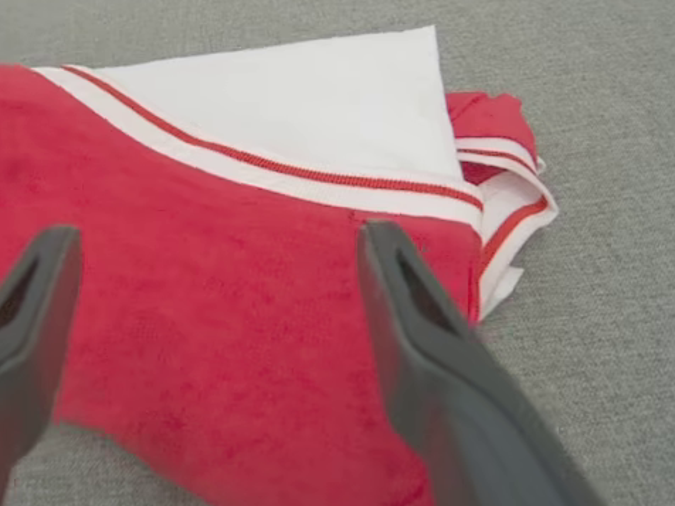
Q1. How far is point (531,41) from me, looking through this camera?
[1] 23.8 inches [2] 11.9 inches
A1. 2

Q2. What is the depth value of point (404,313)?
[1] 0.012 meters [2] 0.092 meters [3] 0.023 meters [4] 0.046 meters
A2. 2

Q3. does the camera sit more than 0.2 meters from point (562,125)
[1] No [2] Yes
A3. 2

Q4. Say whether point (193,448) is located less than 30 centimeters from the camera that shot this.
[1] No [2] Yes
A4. 2

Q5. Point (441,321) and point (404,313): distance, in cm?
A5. 0.5 centimeters

